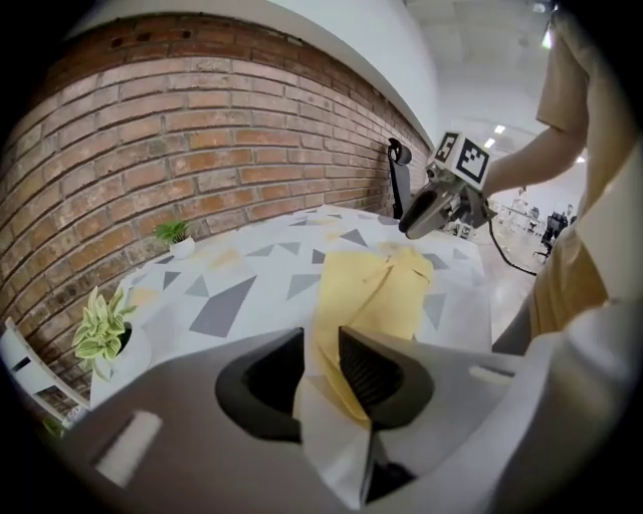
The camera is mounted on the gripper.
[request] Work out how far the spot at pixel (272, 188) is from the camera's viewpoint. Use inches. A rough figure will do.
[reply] 19 inches
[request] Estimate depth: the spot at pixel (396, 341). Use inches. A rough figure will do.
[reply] 3 inches
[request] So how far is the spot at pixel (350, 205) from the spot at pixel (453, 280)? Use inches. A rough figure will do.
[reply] 27 inches
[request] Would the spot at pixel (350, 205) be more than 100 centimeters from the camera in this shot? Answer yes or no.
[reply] No
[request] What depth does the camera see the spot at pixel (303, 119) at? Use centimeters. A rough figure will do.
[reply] 44 centimeters
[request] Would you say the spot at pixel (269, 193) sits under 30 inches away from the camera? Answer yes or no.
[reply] Yes
